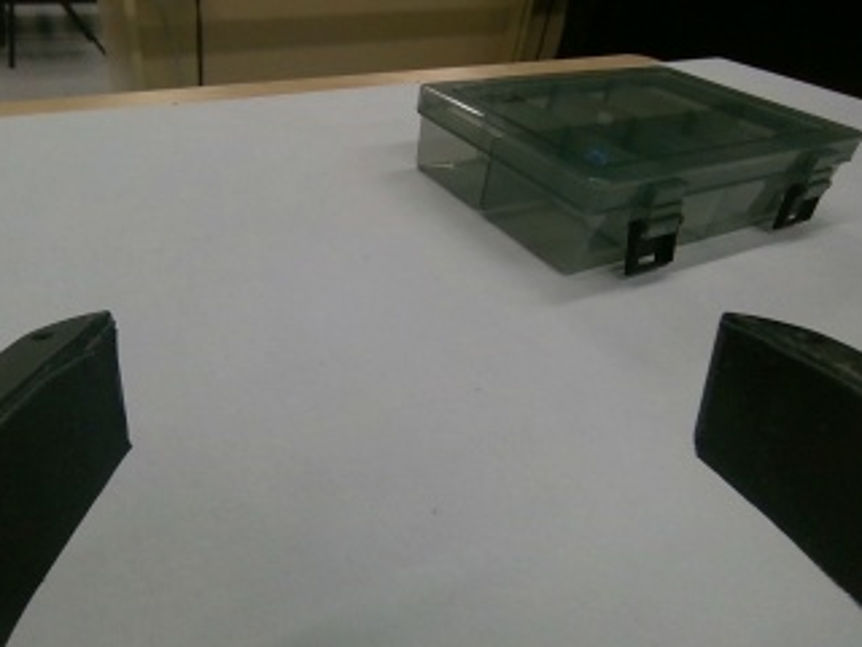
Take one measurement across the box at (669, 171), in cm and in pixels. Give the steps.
Real span ≈ 20.9 cm
Endpoints: (424, 171), (833, 171)
Span in pixels = 833 - 424 = 409 px
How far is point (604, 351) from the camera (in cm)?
22.2
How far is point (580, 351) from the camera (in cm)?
22.1
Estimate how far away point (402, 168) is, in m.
0.344
